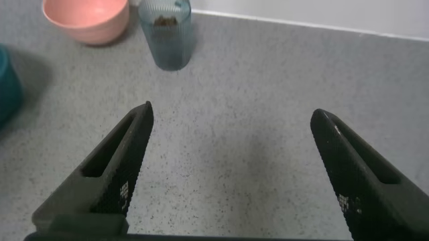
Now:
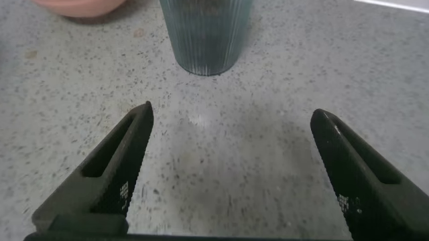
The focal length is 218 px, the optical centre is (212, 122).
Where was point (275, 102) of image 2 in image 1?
[210, 81]
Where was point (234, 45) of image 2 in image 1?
[185, 53]
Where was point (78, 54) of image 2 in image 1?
[99, 65]
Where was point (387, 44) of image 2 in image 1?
[275, 44]
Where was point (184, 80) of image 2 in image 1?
[161, 74]
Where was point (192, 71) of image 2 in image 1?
[165, 69]
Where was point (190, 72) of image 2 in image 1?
[164, 70]
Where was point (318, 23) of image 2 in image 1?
[236, 35]
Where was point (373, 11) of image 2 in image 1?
[270, 25]
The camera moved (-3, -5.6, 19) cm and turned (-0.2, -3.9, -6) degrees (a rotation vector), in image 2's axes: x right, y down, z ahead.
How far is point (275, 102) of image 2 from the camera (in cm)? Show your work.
Same point in image 1: (210, 81)
Lens distortion: small
Corrected for the turn = (210, 81) rotated by (0.2, 3.9, 6) degrees = (229, 81)
Shift in x = 229 - 275 = -46 px
Pixels from centre = 229 - 212 = 17 px
Depth = (focal length * move right - pixels from centre * move ahead) / shift = (218 * (-3) - 17 * 19) / (-46) = (-654 - 323) / (-46) = -977 / (-46) = 21.2 cm
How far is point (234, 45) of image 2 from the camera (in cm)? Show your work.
Same point in image 1: (185, 53)
Lens distortion: small
Corrected for the turn = (185, 53) rotated by (0.2, 3.9, 6) degrees = (207, 51)
Shift in x = 207 - 234 = -27 px
Pixels from centre = 207 - 212 = -5 px
Depth = (focal length * move right - pixels from centre * move ahead) / shift = (218 * (-3) - (-5) * 19) / (-27) = (-654 - (-95)) / (-27) = -559 / (-27) = 20.7 cm
